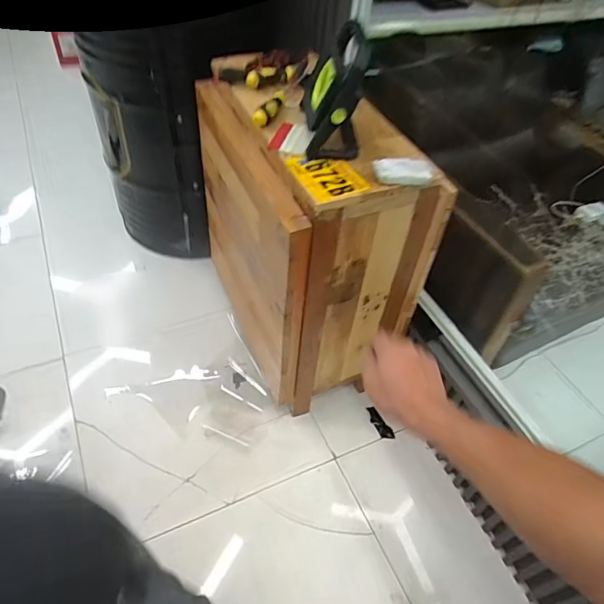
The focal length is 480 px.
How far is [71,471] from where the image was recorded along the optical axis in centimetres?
118.6

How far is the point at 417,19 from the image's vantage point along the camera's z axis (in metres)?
1.476

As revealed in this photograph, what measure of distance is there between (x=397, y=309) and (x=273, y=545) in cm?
64.1

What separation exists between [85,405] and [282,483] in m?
0.597

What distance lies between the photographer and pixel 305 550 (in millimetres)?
1131

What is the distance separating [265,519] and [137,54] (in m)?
1.225

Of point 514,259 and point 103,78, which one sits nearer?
point 514,259

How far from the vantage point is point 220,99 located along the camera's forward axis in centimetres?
109.1

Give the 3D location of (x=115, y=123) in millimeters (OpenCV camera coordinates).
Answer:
(-556, -530, 1414)

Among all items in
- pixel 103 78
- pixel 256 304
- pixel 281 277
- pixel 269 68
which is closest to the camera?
pixel 281 277

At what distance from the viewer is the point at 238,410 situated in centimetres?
132.5

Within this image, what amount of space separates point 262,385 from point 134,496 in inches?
17.28

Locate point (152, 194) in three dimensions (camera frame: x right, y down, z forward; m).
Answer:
(-0.491, -0.353, 1.563)

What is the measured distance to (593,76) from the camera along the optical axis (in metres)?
1.339

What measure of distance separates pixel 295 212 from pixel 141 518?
82.7 centimetres

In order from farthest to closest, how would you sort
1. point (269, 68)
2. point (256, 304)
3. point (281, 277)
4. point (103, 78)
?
point (103, 78), point (256, 304), point (269, 68), point (281, 277)

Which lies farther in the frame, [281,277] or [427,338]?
[427,338]

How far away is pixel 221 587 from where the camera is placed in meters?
1.078

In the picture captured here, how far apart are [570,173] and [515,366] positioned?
64.4 cm

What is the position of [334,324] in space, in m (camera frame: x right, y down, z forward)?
(0.074, 0.050, 1.087)

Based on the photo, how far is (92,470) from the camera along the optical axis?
3.924 feet

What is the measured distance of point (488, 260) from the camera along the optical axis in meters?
1.162

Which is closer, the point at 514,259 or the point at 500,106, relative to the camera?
the point at 514,259
